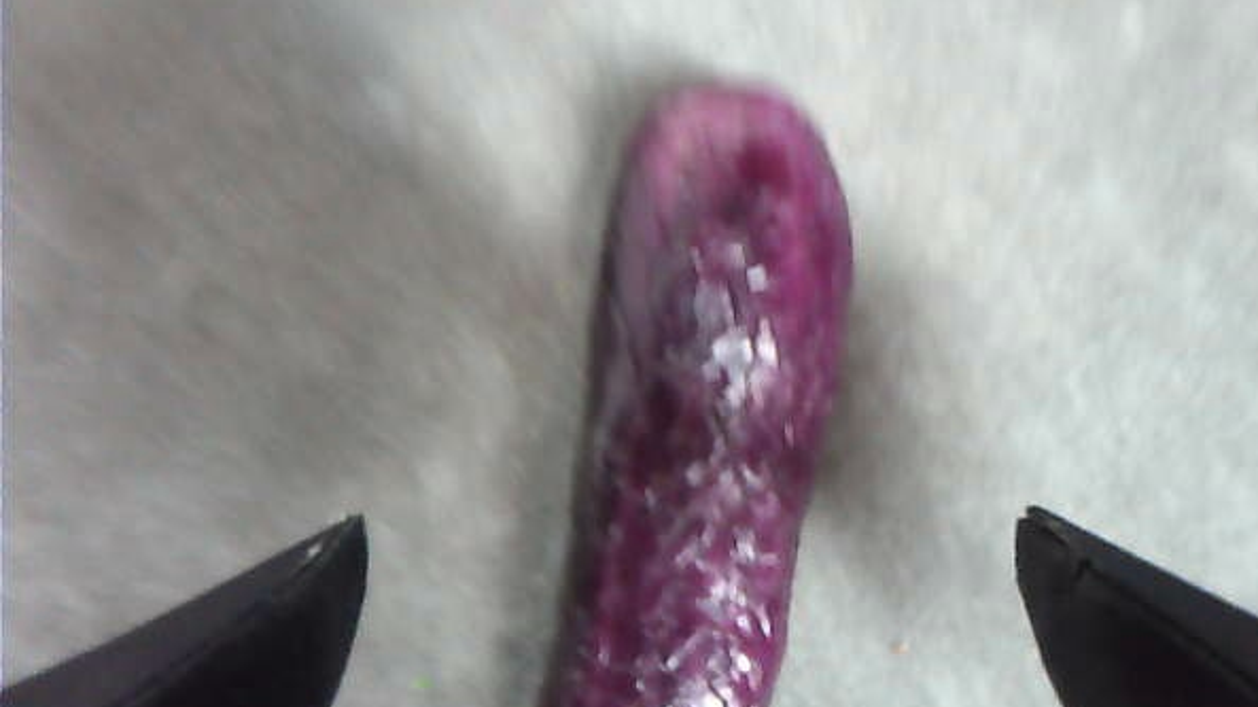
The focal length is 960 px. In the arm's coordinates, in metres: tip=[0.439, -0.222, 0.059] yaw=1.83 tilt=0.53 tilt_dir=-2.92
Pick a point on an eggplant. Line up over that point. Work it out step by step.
Eggplant: at (711, 521)
Going straight down, the gripper lands at: (693, 541)
Gap right in the picture ~ 0.002 m
Gap up in the picture ~ 0.004 m
Picture right, in the arm's axes = (cos(yaw), sin(yaw)) = (cos(1.83), sin(1.83)) = (-0.256, 0.967)
Picture up, in the arm's axes = (-sin(yaw), cos(yaw)) = (-0.967, -0.256)
Move = gap right * picture right + gap up * picture up = 0.002 * (-0.256, 0.967) + 0.004 * (-0.967, -0.256) = (-0.004, 0.001) m
New position = tip + move = (0.439, -0.222) + (-0.004, 0.001) = (0.435, -0.221) m
Distance to move = sqrt((-0.004)**2 + 0.001**2) = 0.004 m
Lined up before the move (within 0.02 m)? 0.004 < 0.02, so yes
